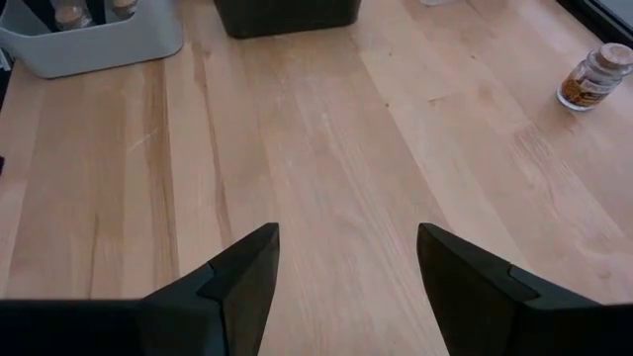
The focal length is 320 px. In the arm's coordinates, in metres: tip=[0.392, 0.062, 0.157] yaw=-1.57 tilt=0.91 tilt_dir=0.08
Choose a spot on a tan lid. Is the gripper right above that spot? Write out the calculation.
Tan lid: pixel (614, 58)
Spot straight below the gripper: (349, 311)
Gap right in the picture ≈ 0.260 m
Gap up in the picture ≈ 0.215 m
Picture right, in the arm's axes = (cos(yaw), sin(yaw)) = (cos(-1.57), sin(-1.57)) = (0.001, -1.000)
Picture up, in the arm's axes = (-sin(yaw), cos(yaw)) = (1.000, 0.001)
Move = gap right · picture right + gap up · picture up = 0.260 · (0.001, -1.000) + 0.215 · (1.000, 0.001) = (0.215, -0.260) m
Goal = tip + move = (0.392, 0.062) + (0.215, -0.260) = (0.607, -0.198) m
Distance to move = √(0.215² + (-0.260)²) = 0.337 m
Lined up (within 0.02 m)? 0.337 ≥ 0.02, so no
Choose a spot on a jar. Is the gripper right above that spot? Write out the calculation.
Jar: pixel (598, 74)
Spot straight below the gripper: (349, 311)
Gap right in the picture ≈ 0.253 m
Gap up in the picture ≈ 0.211 m
Picture right, in the arm's axes = (cos(yaw), sin(yaw)) = (cos(-1.57), sin(-1.57)) = (0.001, -1.000)
Picture up, in the arm's axes = (-sin(yaw), cos(yaw)) = (1.000, 0.001)
Move = gap right · picture right + gap up · picture up = 0.253 · (0.001, -1.000) + 0.211 · (1.000, 0.001) = (0.211, -0.253) m
Goal = tip + move = (0.392, 0.062) + (0.211, -0.253) = (0.603, -0.191) m
Distance to move = √(0.211² + (-0.253)²) = 0.329 m
Lined up (within 0.02 m)? 0.329 ≥ 0.02, so no
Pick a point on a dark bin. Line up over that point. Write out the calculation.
Dark bin: pixel (253, 18)
Spot straight below the gripper: (349, 311)
Gap right in the picture ≈ -0.103 m
Gap up in the picture ≈ 0.329 m
Picture right, in the arm's axes = (cos(yaw), sin(yaw)) = (cos(-1.57), sin(-1.57)) = (0.001, -1.000)
Picture up, in the arm's axes = (-sin(yaw), cos(yaw)) = (1.000, 0.001)
Move = gap right · picture right + gap up · picture up = -0.103 · (0.001, -1.000) + 0.329 · (1.000, 0.001) = (0.329, 0.103) m
Goal = tip + move = (0.392, 0.062) + (0.329, 0.103) = (0.721, 0.165) m
Distance to move = √(0.329² + 0.103²) = 0.345 m
Lined up before the move (within 0.02 m)? 0.345 ≥ 0.02, so no
